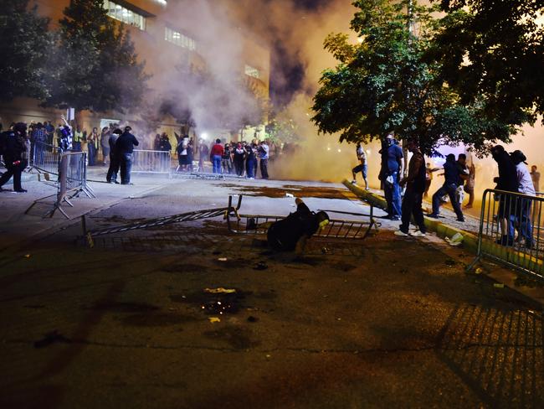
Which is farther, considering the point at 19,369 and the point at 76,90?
the point at 76,90

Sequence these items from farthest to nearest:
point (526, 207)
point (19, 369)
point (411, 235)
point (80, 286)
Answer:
point (411, 235) → point (526, 207) → point (80, 286) → point (19, 369)

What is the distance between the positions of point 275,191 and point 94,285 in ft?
36.1

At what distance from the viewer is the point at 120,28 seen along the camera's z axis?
31703 mm

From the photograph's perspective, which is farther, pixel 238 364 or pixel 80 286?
pixel 80 286

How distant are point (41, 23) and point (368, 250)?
23904mm

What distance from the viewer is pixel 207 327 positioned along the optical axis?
12.1ft

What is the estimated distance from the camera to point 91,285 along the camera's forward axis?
4.63 metres

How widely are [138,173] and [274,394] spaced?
17.6 m

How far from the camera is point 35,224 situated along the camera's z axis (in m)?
7.56

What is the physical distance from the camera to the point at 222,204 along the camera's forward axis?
36.9 ft

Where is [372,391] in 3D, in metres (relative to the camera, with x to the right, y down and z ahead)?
(0.55, 1.03, 2.84)

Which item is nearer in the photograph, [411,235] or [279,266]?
[279,266]

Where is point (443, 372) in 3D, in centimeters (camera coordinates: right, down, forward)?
(104, 102, 314)

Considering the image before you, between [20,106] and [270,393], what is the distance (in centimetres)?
3073

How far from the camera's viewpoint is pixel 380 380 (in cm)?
299

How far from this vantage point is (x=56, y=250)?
606 cm

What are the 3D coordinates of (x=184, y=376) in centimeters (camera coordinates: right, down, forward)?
(-49, 96, 290)

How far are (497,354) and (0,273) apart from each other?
4.37 meters

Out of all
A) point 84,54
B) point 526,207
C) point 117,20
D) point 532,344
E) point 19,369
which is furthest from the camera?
point 117,20

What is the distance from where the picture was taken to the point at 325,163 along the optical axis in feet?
101

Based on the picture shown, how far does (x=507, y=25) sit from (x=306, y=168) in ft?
73.3

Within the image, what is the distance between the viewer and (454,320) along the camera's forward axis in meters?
4.18
